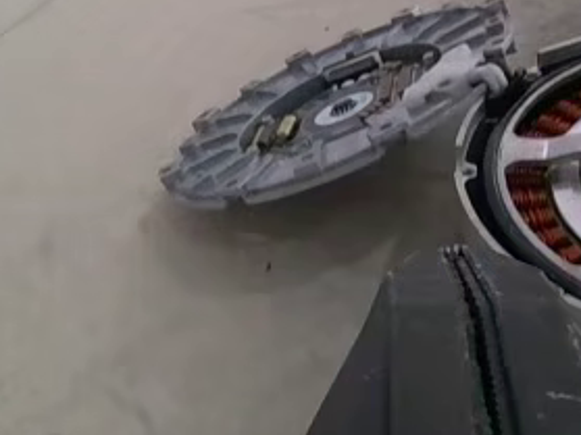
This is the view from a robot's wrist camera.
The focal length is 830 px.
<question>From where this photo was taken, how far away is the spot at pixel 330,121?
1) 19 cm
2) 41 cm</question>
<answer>1</answer>
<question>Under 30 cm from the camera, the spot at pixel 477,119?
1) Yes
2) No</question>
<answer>1</answer>
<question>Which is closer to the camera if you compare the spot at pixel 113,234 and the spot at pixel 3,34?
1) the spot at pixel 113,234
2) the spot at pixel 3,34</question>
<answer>1</answer>
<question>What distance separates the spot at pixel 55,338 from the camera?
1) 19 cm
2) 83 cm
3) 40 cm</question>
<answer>1</answer>
